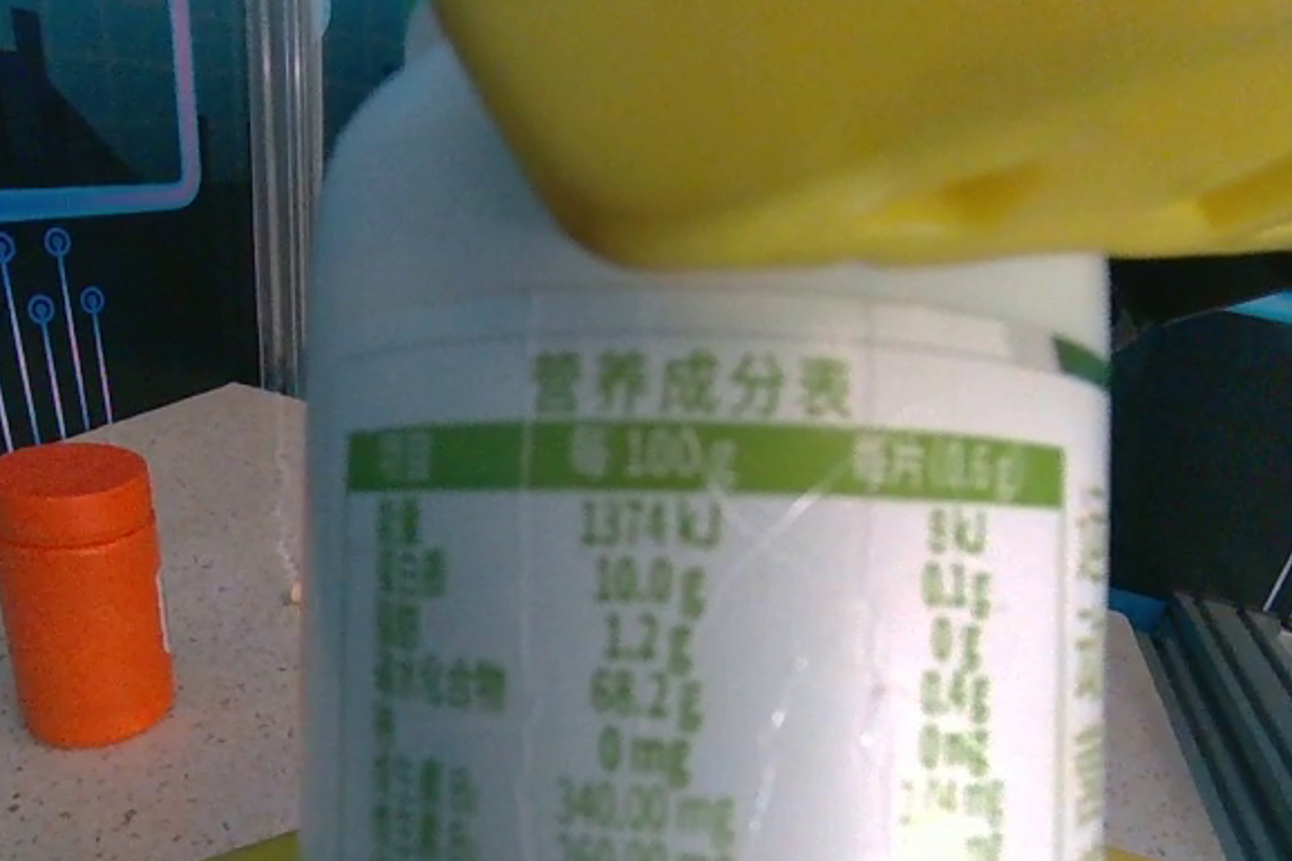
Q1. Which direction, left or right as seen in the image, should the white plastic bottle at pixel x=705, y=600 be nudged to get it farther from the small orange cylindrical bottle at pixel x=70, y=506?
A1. Right

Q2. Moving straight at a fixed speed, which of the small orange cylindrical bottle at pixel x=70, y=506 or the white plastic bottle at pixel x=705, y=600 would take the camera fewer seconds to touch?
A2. The white plastic bottle

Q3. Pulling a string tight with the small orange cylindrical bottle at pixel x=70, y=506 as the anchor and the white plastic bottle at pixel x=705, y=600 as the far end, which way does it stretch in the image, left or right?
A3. Right

